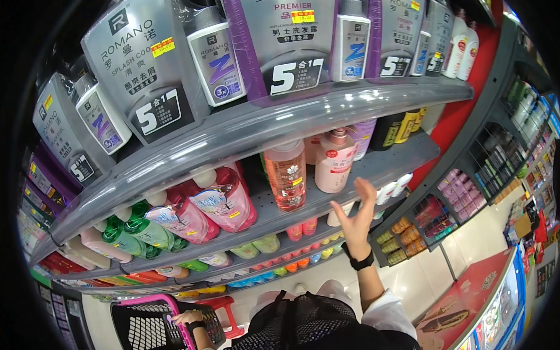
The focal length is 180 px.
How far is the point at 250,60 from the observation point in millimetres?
140

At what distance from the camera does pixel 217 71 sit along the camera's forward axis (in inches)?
5.81

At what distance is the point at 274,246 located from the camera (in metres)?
0.639

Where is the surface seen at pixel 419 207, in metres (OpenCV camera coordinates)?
(0.681, 0.155, 0.687)

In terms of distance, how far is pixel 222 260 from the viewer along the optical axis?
1.939ft

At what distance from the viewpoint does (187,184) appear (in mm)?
299

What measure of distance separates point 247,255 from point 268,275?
0.539 meters

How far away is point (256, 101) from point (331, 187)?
0.947 feet

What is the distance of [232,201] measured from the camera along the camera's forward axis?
29.7cm

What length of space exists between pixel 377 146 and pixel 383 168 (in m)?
0.067

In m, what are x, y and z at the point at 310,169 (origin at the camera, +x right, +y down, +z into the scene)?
(0.077, -0.014, 0.465)

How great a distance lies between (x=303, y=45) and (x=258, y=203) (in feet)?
1.210

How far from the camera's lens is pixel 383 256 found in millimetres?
1161

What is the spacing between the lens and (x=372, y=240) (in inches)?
48.69

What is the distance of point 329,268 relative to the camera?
112.9cm

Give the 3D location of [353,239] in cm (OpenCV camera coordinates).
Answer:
(15.3, 13.4, 33.9)

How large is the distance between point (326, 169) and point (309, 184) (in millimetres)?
95

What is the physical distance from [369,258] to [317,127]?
312 millimetres
